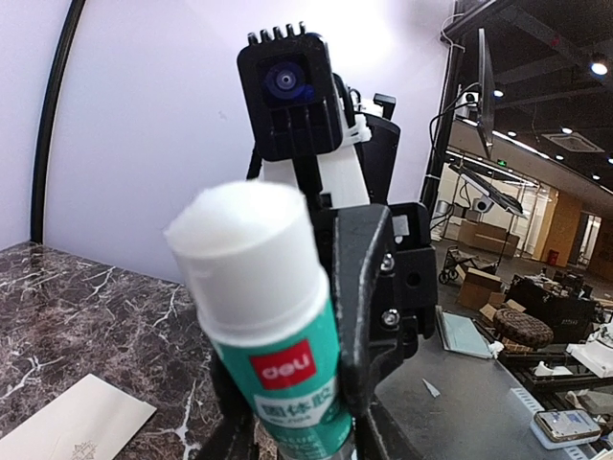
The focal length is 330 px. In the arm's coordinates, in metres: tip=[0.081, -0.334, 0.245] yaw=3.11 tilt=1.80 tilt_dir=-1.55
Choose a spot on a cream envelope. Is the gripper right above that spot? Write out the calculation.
Cream envelope: at (88, 424)
Where the gripper would land: (306, 405)
Gap right in the picture ≈ -0.194 m
Gap up in the picture ≈ 0.143 m (measured parallel to the ground, though from here the point appears below the landing spot)
Picture right, in the arm's axes = (cos(yaw), sin(yaw)) = (cos(3.11), sin(3.11)) = (-1.000, 0.032)
Picture up, in the arm's axes = (-sin(yaw), cos(yaw)) = (-0.032, -1.000)
Move = gap right * picture right + gap up * picture up = -0.194 * (-1.000, 0.032) + 0.143 * (-0.032, -1.000) = (0.189, -0.149) m
New position = tip + move = (0.081, -0.334) + (0.189, -0.149) = (0.270, -0.483) m
Distance to move = sqrt(0.189^2 + (-0.149)^2) = 0.241 m
Lined up (within 0.02 m)? 0.241 >= 0.02, so no
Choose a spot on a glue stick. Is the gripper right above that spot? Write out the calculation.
Glue stick: at (241, 241)
Where the gripper would land: (306, 405)
Gap right in the picture ≈ -0.023 m
Gap up in the picture ≈ -0.031 m (measured parallel to the ground, though from here the point appears above the landing spot)
Picture right, in the arm's axes = (cos(yaw), sin(yaw)) = (cos(3.11), sin(3.11)) = (-1.000, 0.032)
Picture up, in the arm's axes = (-sin(yaw), cos(yaw)) = (-0.032, -1.000)
Move = gap right * picture right + gap up * picture up = -0.023 * (-1.000, 0.032) + (-0.031) * (-0.032, -1.000) = (0.024, 0.030) m
New position = tip + move = (0.081, -0.334) + (0.024, 0.030) = (0.105, -0.304) m
Distance to move = sqrt(0.024^2 + 0.030^2) = 0.038 m
Lined up (within 0.02 m)? 0.038 >= 0.02, so no
